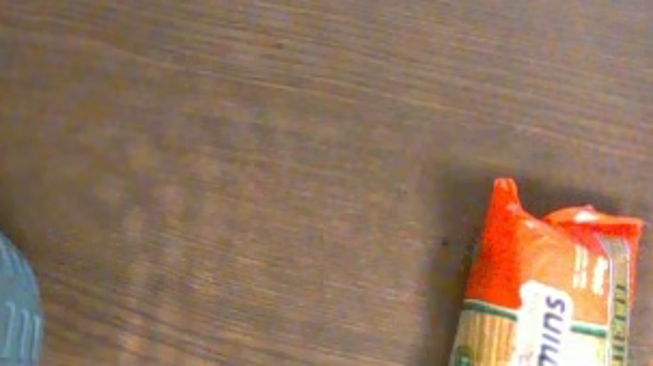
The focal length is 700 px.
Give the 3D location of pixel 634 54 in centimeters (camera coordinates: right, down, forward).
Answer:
(17.9, -7.4, 43.5)

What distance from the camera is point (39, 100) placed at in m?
0.406

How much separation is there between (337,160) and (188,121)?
0.089 meters

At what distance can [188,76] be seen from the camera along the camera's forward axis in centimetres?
41.6

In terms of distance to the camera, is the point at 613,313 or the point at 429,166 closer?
the point at 613,313

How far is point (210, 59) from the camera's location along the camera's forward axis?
42.0cm

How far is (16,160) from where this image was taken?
15.52 inches

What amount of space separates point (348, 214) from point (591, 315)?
13.4cm

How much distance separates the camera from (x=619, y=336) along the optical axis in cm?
34.7

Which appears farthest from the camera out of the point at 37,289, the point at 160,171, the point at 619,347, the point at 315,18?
the point at 315,18

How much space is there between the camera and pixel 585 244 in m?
0.353

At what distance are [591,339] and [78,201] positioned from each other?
0.914 ft

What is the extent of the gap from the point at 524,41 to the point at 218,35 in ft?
0.596

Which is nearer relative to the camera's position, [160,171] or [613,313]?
[613,313]

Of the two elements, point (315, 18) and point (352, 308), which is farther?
point (315, 18)

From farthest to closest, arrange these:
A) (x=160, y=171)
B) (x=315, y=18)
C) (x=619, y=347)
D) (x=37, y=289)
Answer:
(x=315, y=18) > (x=160, y=171) > (x=37, y=289) > (x=619, y=347)

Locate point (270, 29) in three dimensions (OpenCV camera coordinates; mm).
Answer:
(-35, -92, 428)

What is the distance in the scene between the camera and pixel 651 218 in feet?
1.329

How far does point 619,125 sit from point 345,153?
157 mm

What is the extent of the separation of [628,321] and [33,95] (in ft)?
1.180

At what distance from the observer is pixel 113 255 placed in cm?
38.1

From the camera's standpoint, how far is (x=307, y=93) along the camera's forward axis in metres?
0.417

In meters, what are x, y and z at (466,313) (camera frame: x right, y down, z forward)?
(0.070, 0.066, 0.357)
